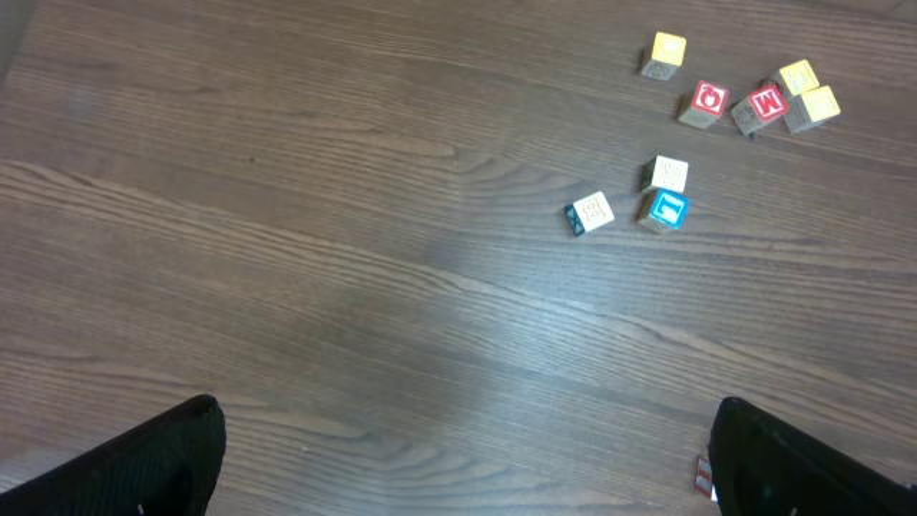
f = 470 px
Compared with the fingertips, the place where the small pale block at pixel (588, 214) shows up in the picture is higher.
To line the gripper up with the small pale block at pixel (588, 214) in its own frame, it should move 11.7 centimeters to the right and 7.9 centimeters down.
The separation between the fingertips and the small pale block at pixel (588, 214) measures 36.0 centimeters.
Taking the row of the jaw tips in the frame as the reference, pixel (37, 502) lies below it.
